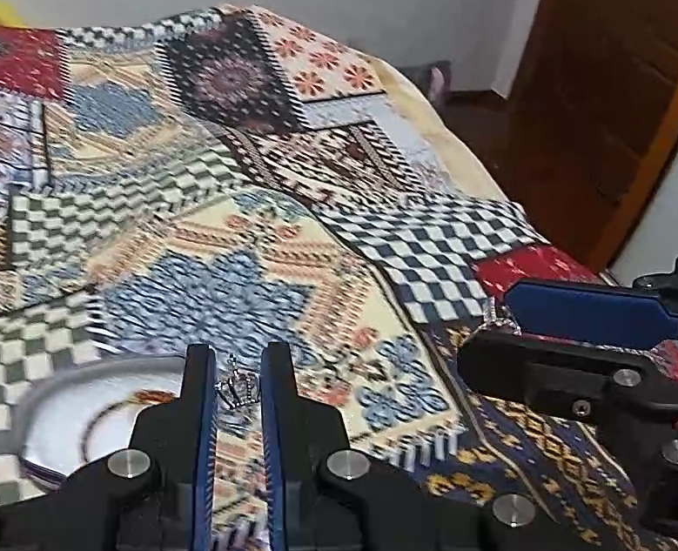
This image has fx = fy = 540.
**Question:** Is the spot at pixel [578, 269] less than 200 mm out from the lens? (Y/N)
**Answer:** N.

**Question:** If I drew a straight line from the spot at pixel [147, 366] to the spot at pixel [165, 49], how long would it be? [mm]
**Answer:** The segment joining the spot at pixel [147, 366] and the spot at pixel [165, 49] has a length of 570 mm.

**Question:** What's the camera depth reading for the spot at pixel [308, 384]? [mm]
**Answer:** Judging by eye, the spot at pixel [308, 384] is 287 mm from the camera.

